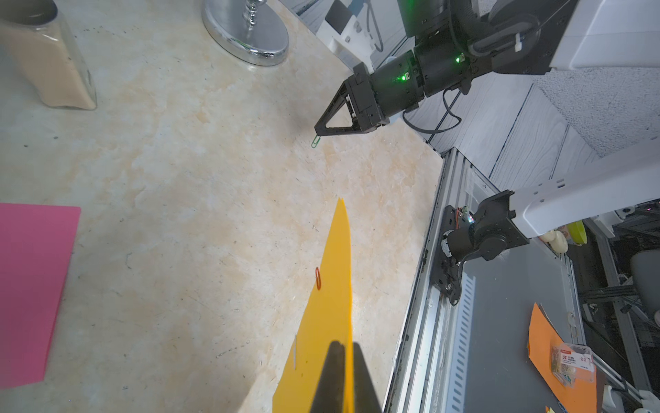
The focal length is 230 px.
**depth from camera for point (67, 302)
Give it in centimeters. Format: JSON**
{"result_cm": 21.0}

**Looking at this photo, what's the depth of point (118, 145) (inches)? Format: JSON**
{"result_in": 10.6}

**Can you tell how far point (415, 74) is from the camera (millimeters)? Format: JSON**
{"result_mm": 262}

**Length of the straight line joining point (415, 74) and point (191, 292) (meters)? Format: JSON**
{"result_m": 0.339}

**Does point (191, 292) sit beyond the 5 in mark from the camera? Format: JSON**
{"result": true}

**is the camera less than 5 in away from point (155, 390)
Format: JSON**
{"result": false}

